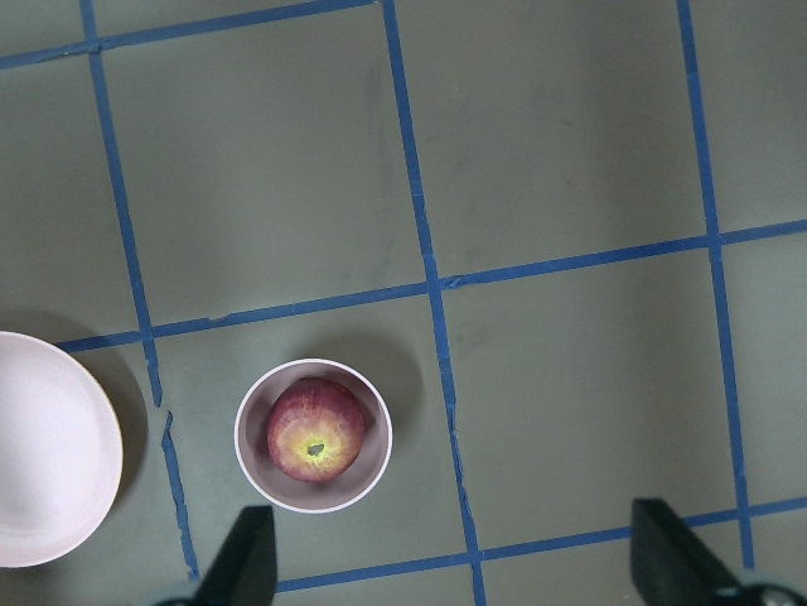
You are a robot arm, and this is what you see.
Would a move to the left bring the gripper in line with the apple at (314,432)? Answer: yes
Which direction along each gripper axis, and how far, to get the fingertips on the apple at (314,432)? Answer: left: 8.2 centimetres; down: 6.5 centimetres; forward: 26.9 centimetres
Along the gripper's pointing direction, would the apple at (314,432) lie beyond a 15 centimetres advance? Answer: yes
